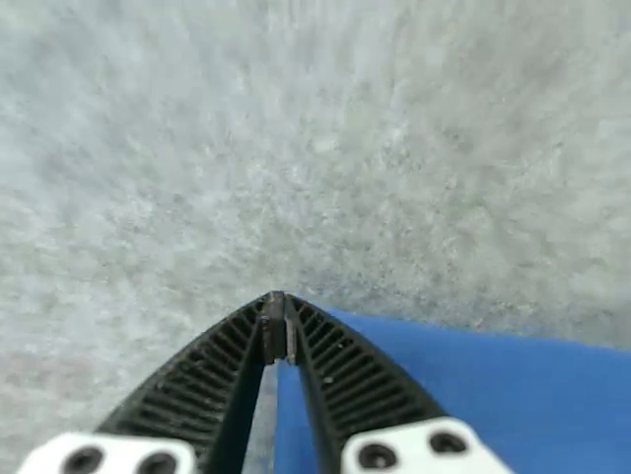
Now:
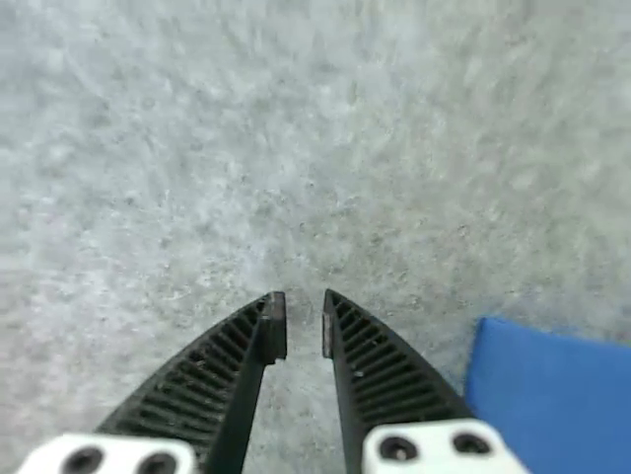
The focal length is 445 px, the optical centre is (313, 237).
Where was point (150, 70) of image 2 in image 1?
out of view
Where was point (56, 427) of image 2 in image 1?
out of view
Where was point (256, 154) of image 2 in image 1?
[44, 104]
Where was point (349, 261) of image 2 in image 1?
[150, 220]
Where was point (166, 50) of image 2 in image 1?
out of view
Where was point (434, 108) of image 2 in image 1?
[233, 68]
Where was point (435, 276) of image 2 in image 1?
[243, 237]
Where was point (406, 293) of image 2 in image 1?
[214, 255]
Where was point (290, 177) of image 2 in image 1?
[81, 129]
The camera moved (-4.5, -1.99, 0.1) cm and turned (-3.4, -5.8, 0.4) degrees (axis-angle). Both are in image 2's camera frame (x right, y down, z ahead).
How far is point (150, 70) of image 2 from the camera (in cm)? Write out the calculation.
Same point in image 1: out of view, so can't triangulate
Depth by eye ≈ 11.8 cm
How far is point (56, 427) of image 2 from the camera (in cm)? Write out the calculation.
Same point in image 1: out of view, so can't triangulate
Depth by eye ≈ 13.3 cm
